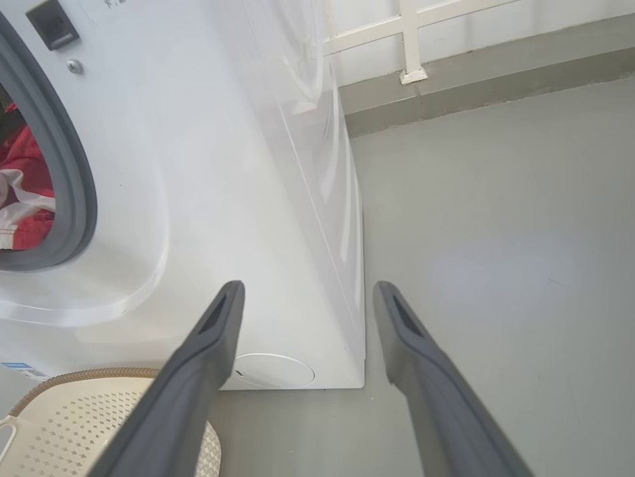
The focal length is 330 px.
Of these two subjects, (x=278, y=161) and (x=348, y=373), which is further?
(x=348, y=373)

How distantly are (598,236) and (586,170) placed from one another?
0.154 meters

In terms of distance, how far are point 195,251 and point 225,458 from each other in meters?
0.296

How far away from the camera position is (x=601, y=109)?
0.661 metres

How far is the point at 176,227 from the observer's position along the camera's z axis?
0.220m

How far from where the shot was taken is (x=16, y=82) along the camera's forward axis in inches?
6.73

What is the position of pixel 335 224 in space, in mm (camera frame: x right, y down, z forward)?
(17, -14, 330)

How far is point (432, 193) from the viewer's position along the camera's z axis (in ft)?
2.074

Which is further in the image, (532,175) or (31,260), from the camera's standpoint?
(532,175)

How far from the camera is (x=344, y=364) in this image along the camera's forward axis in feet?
1.144

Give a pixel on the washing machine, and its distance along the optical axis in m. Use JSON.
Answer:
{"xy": [219, 166], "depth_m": 0.183}

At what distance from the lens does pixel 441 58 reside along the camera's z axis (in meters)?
0.869

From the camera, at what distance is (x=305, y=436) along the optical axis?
14.74 inches

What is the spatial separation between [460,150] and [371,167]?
0.185m

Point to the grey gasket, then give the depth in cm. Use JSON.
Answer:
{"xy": [76, 192], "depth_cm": 22.5}

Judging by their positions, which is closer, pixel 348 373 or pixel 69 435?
pixel 348 373

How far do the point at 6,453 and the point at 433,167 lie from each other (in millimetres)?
814

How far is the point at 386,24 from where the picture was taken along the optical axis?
29.23 inches

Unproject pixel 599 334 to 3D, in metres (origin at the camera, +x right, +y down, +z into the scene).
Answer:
(0.325, 0.110, 0.382)
